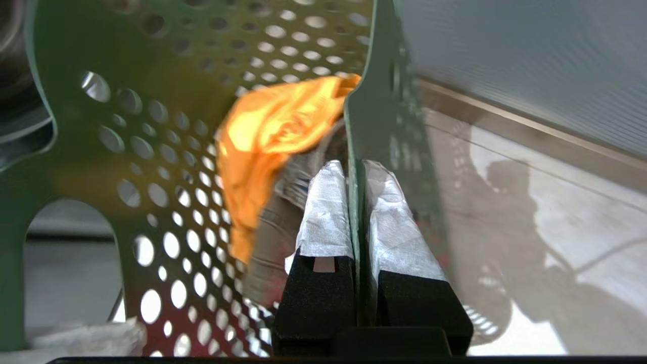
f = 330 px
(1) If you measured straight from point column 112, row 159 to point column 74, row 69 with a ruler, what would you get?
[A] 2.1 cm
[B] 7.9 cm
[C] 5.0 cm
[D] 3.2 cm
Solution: C
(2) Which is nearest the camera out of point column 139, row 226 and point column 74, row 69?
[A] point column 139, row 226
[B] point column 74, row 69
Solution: B
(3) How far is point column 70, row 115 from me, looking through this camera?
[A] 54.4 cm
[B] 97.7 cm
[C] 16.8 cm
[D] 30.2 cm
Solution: C
